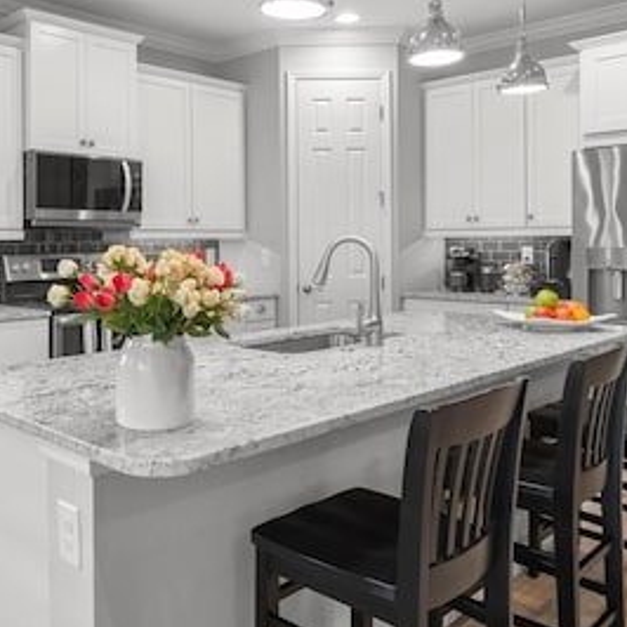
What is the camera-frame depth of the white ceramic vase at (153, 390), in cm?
163.0
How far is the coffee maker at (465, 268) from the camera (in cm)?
557.8
